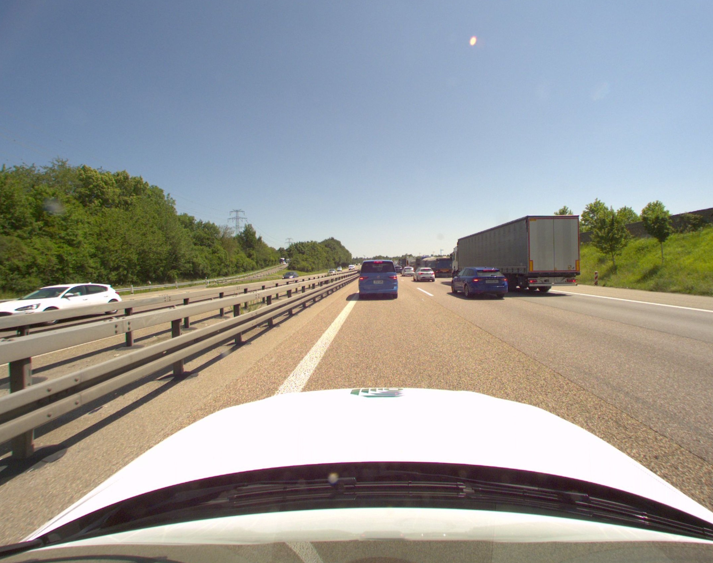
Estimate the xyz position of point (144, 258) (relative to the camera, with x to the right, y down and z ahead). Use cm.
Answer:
(-3011, -340, 4777)

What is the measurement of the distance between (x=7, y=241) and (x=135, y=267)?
16.5m

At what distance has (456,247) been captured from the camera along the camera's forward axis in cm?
3026

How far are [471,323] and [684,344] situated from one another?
4.12 meters

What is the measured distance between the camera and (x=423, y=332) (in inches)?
294

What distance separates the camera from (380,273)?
48.4 feet

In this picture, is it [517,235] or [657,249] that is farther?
[657,249]

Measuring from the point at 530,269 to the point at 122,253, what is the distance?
48905 mm

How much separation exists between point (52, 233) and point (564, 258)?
155 ft

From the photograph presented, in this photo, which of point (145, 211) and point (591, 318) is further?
point (145, 211)

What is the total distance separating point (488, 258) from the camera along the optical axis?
69.2 ft

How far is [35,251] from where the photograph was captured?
32.8 m

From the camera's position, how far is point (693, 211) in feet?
81.7

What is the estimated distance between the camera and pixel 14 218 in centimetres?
3264

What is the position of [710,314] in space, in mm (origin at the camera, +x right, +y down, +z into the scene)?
(10394, 970, 8979)

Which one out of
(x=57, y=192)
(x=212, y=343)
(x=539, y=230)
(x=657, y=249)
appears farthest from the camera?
(x=57, y=192)

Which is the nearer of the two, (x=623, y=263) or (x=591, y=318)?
(x=591, y=318)

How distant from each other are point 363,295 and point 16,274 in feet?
111

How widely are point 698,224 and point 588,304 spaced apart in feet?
75.8

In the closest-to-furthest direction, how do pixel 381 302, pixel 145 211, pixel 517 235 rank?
pixel 381 302 < pixel 517 235 < pixel 145 211

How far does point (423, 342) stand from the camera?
21.8ft

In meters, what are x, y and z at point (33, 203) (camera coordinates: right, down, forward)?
(-34.13, -8.28, 35.77)

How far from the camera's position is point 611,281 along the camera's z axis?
22836 millimetres
